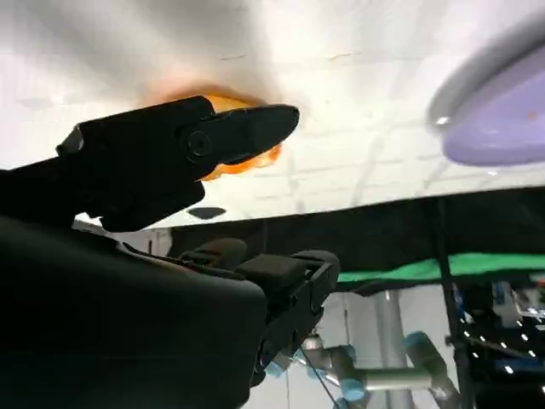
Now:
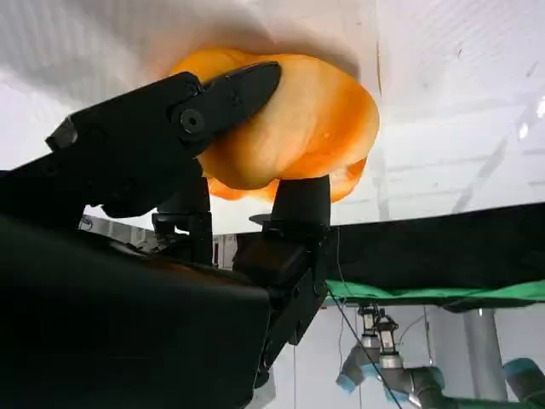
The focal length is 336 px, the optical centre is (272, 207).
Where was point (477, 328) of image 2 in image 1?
[385, 311]
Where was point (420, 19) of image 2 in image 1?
[301, 87]
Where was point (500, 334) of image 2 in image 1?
[403, 315]
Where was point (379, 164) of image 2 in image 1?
[290, 167]
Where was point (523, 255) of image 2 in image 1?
[409, 242]
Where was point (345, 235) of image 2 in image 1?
[272, 227]
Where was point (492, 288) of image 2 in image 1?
[388, 270]
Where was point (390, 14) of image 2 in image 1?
[285, 83]
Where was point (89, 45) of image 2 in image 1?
[97, 86]
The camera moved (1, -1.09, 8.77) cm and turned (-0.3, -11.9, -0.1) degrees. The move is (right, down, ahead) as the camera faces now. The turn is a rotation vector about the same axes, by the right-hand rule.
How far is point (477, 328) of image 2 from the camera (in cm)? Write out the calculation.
In image 1: (385, 311)
Lens distortion: small
Without the rotation = (385, 311) rotated by (0.3, 11.9, 0.1) degrees = (469, 320)
Shift in x = 469 − 477 = -8 px, too small to triangulate
Estimated depth ≈ 138.9 cm
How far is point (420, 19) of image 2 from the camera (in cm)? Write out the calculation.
In image 1: (301, 87)
Lens distortion: small
Without the rotation = (301, 87) rotated by (0.3, 11.9, 0.1) degrees = (374, 80)
Shift in y = 80 − 19 = 61 px
Pixels from centre = 80 − 207 = -127 px
Depth = (focal length × move down − pixels from centre × move ahead) / shift = (336 × (-1.09) − (-127) × 8.77) / 61 = (-366.24 − (-1113.79)) / 61 = 747.55 / 61 = 12.3 cm
